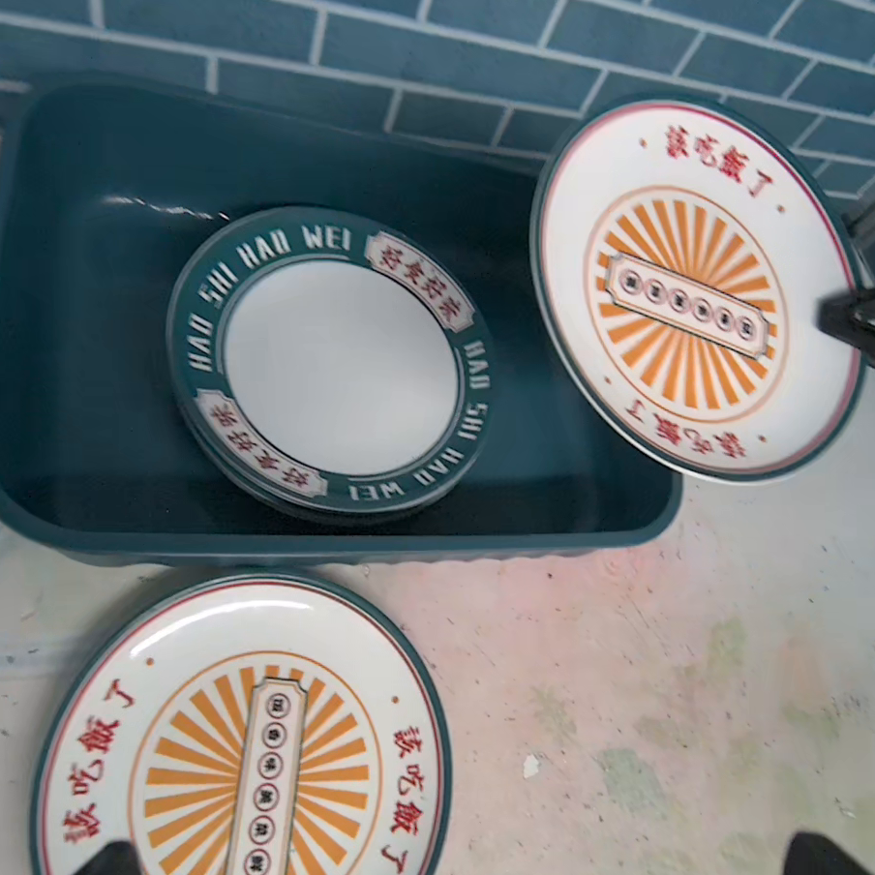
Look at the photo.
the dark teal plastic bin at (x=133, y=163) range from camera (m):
0.366
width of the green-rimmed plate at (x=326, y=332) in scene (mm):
174
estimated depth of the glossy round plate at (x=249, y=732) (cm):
31.6
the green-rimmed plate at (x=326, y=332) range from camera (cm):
36.0
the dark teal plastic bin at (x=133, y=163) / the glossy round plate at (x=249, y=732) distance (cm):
29.7
